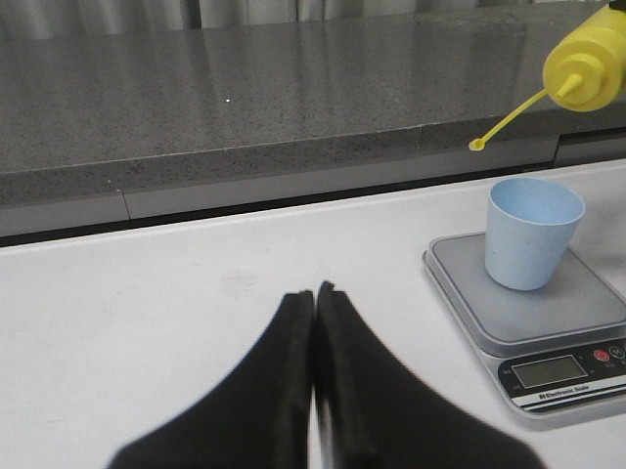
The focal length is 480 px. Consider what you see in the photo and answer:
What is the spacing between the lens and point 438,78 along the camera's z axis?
75.1 centimetres

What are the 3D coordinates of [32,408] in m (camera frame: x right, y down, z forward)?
(-0.227, 0.159, 0.390)

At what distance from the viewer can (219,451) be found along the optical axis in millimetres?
59

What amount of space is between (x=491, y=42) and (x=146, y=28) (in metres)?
0.742

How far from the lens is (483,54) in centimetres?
85.8

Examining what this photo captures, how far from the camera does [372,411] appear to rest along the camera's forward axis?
69 mm

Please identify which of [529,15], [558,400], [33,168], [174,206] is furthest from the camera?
[529,15]

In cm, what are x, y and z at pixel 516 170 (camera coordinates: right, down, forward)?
(29.5, -6.2, 70.0)

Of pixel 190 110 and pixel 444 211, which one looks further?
pixel 190 110

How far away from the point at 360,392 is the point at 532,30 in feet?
3.557

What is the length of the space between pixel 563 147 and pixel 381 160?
0.281 meters

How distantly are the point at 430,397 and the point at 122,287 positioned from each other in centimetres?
49.1

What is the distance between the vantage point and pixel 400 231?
0.581 meters

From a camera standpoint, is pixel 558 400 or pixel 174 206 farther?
pixel 174 206

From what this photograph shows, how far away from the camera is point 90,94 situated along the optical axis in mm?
730

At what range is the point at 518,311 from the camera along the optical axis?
41.8cm

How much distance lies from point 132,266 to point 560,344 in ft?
1.421

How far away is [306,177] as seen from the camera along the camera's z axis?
621 millimetres

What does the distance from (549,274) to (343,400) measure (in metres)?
0.409

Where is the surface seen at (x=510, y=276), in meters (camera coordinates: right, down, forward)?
(0.175, 0.056, 0.430)

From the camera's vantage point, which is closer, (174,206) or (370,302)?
(370,302)

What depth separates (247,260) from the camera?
54.3 centimetres

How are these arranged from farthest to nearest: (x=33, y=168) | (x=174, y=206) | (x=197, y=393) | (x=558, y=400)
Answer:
(x=174, y=206), (x=33, y=168), (x=197, y=393), (x=558, y=400)
